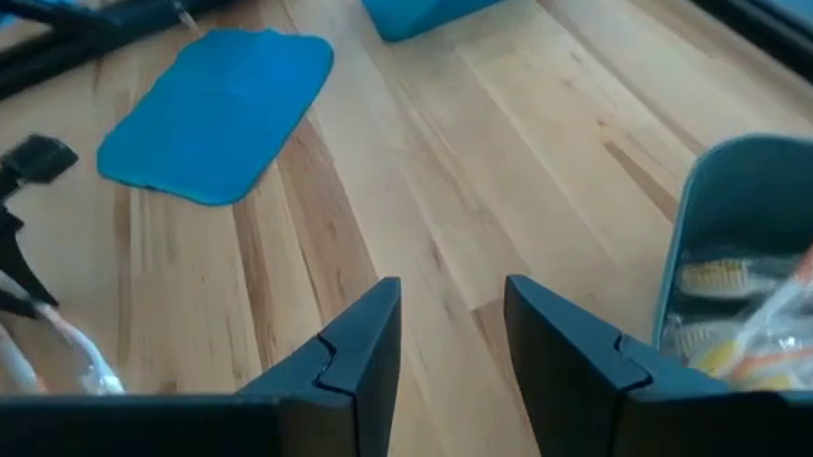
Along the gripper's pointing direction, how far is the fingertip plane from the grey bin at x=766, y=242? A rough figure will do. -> 13 centimetres more.
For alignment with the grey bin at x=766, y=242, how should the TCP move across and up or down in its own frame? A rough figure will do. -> You'd move 18 centimetres to the right and 5 centimetres down.
